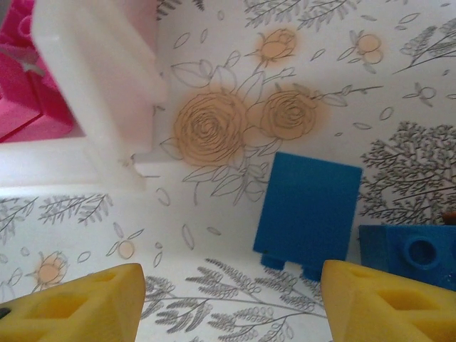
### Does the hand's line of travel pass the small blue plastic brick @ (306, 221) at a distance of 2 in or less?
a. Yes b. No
a

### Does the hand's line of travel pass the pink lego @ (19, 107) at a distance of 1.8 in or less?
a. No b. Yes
a

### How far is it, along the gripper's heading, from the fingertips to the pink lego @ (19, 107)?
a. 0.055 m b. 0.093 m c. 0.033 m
a

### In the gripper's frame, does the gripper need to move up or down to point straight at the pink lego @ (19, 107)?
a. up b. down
a

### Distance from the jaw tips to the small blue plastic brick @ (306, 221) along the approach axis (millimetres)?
14 mm

